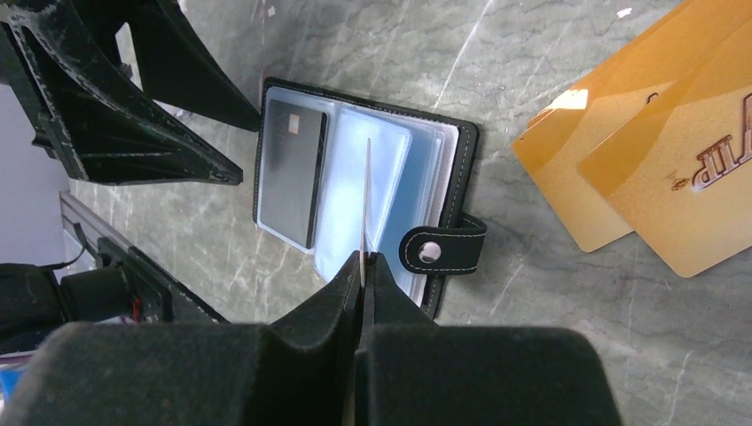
Q1. Given the card holder @ (426,237) and the black credit card @ (293,123), which one is closer to the end-effector's fingertips?
A1. the card holder

Q2. In the photo, is the black credit card @ (293,123) further right or further left than the orange-tan card marked VIP @ (669,168)?
A2. left

Q3. For the orange-tan card marked VIP @ (669,168) to reach the card holder @ (426,237), which vertical direction in the image does it need to move?
A3. down

Q4. Is the orange-tan card marked VIP @ (669,168) closer to the camera or farther from it than the black credit card @ (293,123)?
A4. closer

